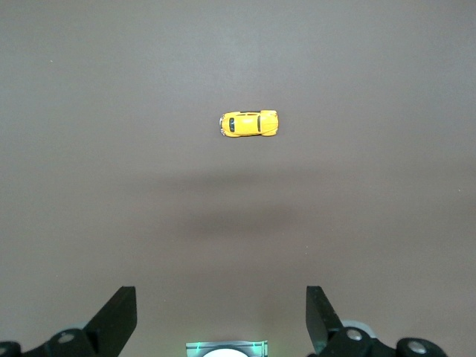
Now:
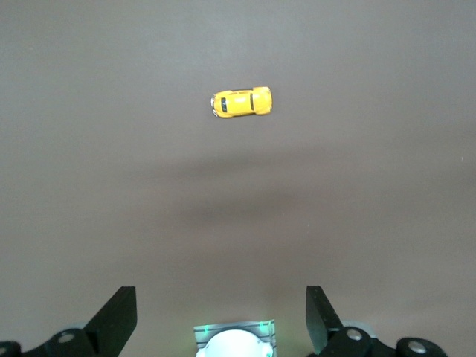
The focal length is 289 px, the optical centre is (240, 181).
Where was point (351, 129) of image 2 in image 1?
[353, 155]
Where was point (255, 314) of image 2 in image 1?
[248, 334]
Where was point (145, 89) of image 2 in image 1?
[156, 105]
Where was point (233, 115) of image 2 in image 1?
[240, 135]
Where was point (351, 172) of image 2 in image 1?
[351, 197]
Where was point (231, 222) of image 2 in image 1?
[231, 239]
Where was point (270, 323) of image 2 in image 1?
[263, 344]
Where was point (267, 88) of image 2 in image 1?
[274, 112]
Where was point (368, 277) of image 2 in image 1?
[364, 302]
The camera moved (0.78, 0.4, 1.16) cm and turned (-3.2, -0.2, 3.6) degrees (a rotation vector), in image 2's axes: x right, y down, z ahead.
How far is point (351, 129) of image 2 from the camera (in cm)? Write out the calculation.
Match in image 1: (353, 155)
Lens distortion: small
Without the rotation = (353, 155) rotated by (3.2, 0.2, -3.6) degrees = (353, 131)
Disparity in x = 353 - 351 = 2 px, too small to triangulate
Estimated depth ~ 55.7 cm
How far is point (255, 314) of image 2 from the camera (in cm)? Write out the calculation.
Match in image 1: (248, 334)
Lens distortion: small
Without the rotation = (248, 334) rotated by (3.2, 0.2, -3.6) degrees = (258, 313)
Disparity in x = 258 - 255 = 3 px, too small to triangulate
Estimated depth ~ 68.9 cm
